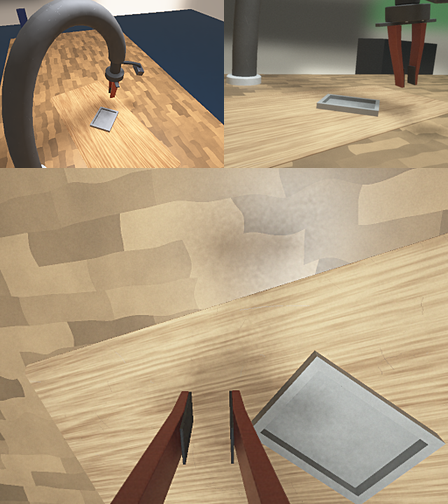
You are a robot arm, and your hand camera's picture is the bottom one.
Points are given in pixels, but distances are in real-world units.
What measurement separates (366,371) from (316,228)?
110 millimetres

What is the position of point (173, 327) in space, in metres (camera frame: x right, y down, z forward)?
(-0.040, -0.007, 0.212)

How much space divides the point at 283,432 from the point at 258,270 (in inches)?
5.39

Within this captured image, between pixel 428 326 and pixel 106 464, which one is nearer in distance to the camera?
pixel 428 326

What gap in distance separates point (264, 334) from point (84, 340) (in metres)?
0.157

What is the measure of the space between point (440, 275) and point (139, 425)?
0.266m

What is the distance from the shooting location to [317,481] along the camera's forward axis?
0.240m

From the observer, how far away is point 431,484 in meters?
0.222

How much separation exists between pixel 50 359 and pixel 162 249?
153mm

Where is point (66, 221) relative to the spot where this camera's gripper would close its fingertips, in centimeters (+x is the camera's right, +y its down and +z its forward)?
(-11.0, -13.0, 3.3)

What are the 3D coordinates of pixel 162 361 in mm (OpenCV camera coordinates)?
(-52, 21, 225)

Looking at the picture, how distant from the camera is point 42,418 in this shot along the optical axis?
0.274 metres

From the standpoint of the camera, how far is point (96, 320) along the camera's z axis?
8.79 inches

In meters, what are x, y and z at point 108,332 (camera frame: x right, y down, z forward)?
(-0.099, -0.003, 0.225)

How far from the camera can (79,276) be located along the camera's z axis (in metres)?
0.212

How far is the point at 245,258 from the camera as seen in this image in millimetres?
186

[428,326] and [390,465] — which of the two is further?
[390,465]

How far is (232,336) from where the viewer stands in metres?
0.206

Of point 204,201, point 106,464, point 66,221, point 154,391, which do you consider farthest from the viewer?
point 106,464

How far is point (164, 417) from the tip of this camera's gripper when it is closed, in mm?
98

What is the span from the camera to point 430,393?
0.195 m

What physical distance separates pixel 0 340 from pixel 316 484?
32.2cm

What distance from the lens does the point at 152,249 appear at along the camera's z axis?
19.5cm

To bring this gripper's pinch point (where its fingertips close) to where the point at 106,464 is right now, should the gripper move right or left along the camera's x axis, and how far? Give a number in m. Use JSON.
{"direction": "left", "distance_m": 0.116}

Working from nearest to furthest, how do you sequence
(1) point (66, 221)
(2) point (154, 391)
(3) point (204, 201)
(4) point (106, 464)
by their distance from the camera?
1. (3) point (204, 201)
2. (1) point (66, 221)
3. (2) point (154, 391)
4. (4) point (106, 464)

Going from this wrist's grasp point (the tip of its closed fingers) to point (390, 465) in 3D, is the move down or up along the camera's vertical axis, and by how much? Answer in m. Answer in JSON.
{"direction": "down", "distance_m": 0.061}

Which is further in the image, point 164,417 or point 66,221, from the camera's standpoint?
point 164,417
